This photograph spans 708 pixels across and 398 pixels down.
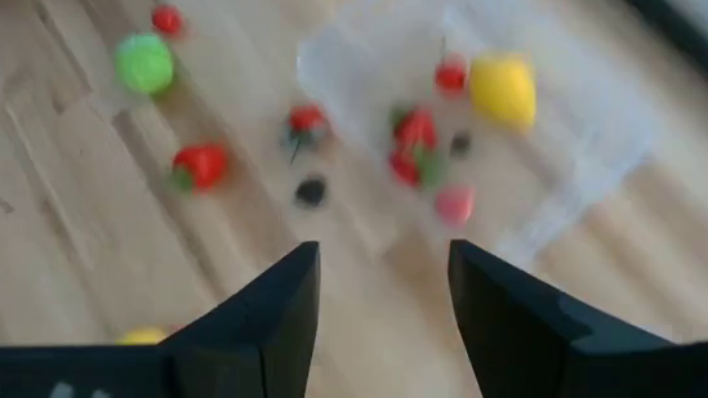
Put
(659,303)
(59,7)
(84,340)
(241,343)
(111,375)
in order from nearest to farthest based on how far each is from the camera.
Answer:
(111,375)
(241,343)
(659,303)
(84,340)
(59,7)

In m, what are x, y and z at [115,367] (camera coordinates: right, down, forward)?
(-0.020, 0.014, 0.036)

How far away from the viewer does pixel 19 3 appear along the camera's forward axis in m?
0.42

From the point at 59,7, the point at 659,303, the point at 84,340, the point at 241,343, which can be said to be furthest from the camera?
the point at 59,7

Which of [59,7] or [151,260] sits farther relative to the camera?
[59,7]

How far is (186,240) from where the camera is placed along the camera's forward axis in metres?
0.36

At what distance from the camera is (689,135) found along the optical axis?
31.0 centimetres

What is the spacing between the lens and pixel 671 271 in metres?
0.30

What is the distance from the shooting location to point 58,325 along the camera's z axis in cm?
36.4

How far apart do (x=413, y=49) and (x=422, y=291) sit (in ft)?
0.66

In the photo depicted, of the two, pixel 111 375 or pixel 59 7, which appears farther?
pixel 59 7

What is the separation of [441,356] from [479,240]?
91mm

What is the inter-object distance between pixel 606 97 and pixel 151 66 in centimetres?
37.4

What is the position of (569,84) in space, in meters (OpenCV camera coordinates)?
(0.170, -0.091, 0.329)

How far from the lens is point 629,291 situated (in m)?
0.30

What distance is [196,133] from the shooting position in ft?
1.22

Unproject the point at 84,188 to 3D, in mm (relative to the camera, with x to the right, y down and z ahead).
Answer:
(-249, -10, 380)

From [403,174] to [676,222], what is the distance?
0.20 metres

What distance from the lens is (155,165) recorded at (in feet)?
1.23

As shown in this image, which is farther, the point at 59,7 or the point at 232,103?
the point at 59,7

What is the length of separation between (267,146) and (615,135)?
0.28m

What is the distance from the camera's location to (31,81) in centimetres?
40.8

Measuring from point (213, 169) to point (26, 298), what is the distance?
0.22m
